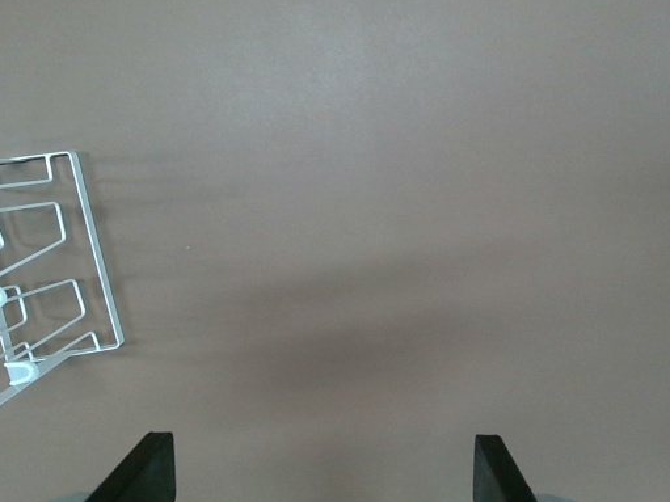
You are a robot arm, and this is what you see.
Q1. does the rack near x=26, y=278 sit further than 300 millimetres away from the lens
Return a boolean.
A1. true

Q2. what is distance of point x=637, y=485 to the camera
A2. Roughly 635 millimetres.

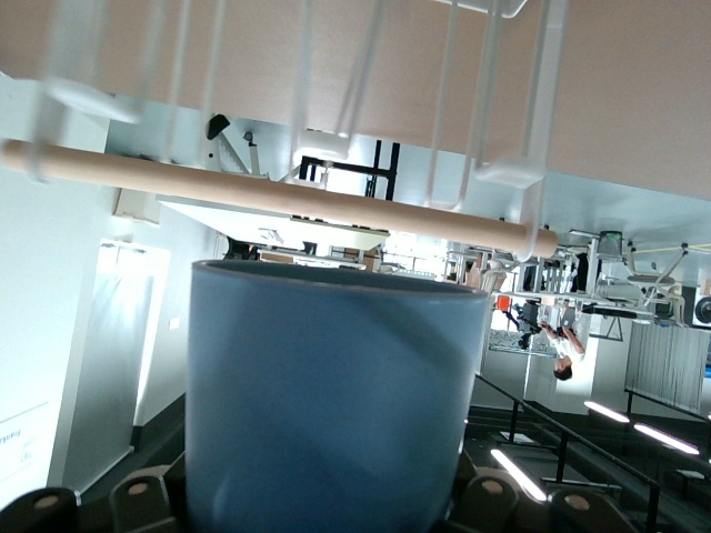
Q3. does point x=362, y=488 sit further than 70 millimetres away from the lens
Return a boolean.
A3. true

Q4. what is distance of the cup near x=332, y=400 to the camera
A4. Roughly 84 millimetres.

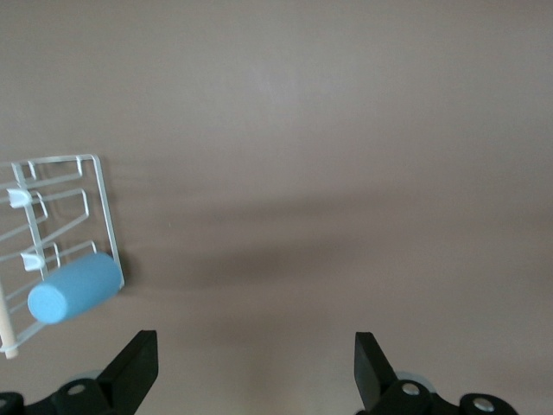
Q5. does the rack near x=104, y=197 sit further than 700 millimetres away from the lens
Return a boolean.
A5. false

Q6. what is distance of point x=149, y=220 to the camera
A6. Roughly 554 millimetres.

